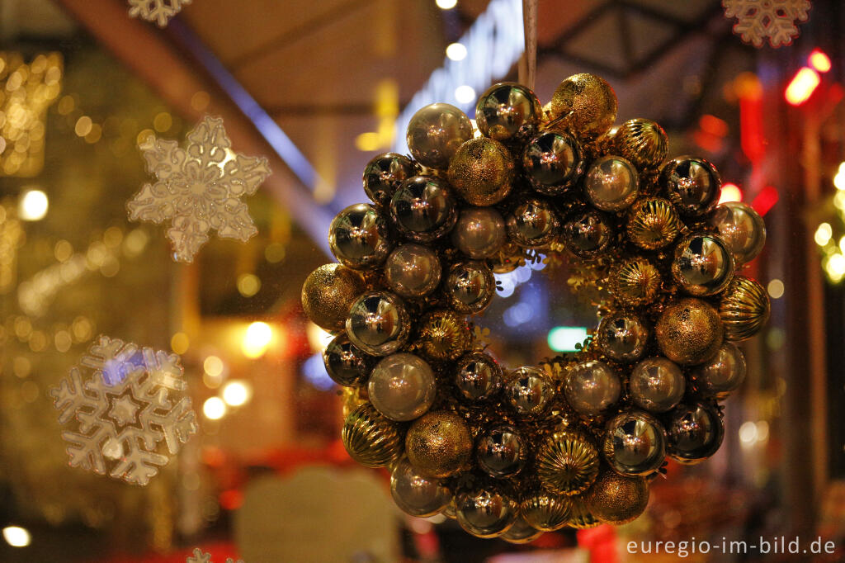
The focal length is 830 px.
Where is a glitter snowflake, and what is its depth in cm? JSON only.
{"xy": [125, 411], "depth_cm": 75.4}
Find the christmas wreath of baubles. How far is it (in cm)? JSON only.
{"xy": [451, 280], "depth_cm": 59.5}
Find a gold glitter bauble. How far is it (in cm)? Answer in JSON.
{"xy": [330, 295], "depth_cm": 61.6}
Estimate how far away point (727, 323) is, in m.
0.604
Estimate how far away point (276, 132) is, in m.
0.782
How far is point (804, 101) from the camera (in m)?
0.748
